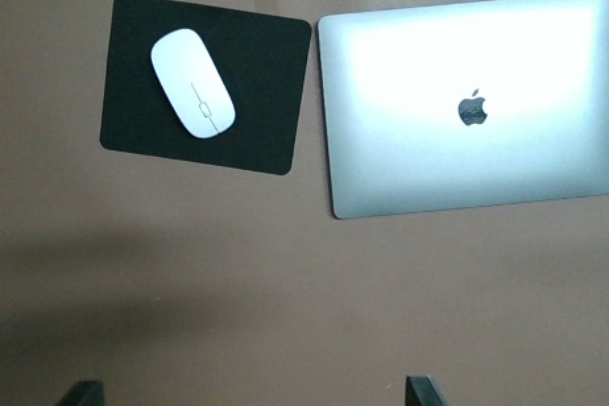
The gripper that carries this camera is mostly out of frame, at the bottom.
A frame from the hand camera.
1. How far away does the silver-grey laptop at <477, 104> sit from the point where this was shot in cm? Answer in JSON.
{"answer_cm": 53.0}
2. Is the silver-grey laptop at <477, 104> located on the left relative to the gripper in this image? Answer in JSON.
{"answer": false}
3. Looking through the gripper camera, what's the vertical distance between the gripper's aim line and the silver-grey laptop at <477, 104> in cm? Answer in JSON. Use signs: + is down.
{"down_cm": -12.5}
